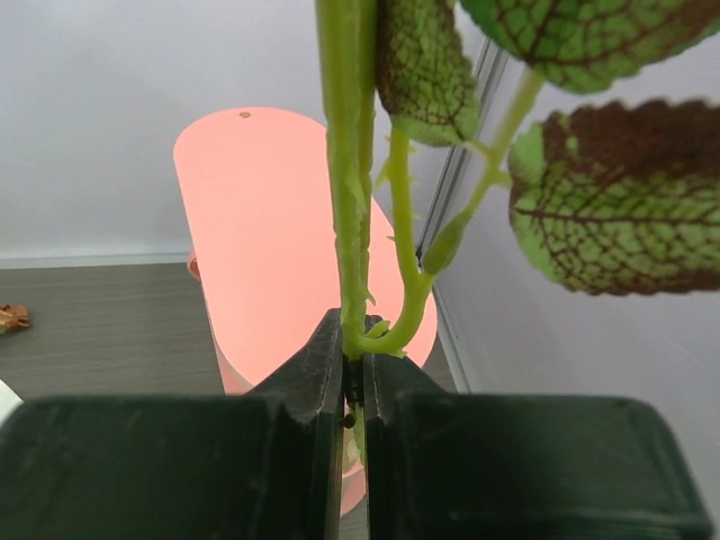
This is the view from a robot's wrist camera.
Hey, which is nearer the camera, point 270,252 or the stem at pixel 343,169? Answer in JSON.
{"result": "stem at pixel 343,169"}
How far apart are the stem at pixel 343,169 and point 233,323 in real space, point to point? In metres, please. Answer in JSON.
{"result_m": 0.252}
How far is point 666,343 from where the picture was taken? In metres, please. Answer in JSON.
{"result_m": 0.411}
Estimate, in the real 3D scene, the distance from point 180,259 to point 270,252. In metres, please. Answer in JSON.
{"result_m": 0.512}
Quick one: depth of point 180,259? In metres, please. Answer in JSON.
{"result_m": 0.819}
